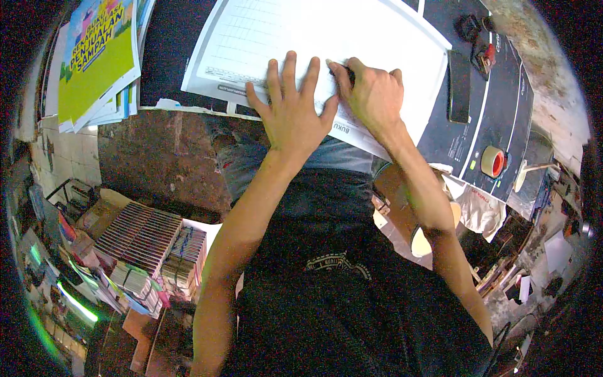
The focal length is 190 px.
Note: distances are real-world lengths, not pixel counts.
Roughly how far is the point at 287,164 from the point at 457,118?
40.1cm

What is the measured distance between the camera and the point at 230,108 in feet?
0.890

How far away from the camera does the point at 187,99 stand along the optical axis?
25.3cm

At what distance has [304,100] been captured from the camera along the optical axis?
9.92 inches

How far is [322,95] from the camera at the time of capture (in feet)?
0.920

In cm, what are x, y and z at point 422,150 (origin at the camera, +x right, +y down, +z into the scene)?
(25.8, -7.9, 34.5)

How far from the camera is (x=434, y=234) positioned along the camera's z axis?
0.287m

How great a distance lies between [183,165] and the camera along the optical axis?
1087 millimetres

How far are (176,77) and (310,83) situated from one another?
0.735ft

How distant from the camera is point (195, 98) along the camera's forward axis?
10.05 inches

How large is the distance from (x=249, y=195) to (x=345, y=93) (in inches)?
8.26

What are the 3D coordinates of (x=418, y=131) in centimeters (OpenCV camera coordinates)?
(23.3, -11.2, 31.8)

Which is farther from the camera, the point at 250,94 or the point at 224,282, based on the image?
the point at 224,282

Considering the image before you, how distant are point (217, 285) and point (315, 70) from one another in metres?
0.408

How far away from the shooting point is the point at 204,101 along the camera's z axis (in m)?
0.260

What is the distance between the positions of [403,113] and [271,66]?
0.247 metres

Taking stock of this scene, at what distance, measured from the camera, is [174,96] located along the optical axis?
24.5 centimetres

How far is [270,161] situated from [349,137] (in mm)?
141

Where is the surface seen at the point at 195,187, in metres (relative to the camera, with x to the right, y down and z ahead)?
(-0.712, -0.002, 1.155)
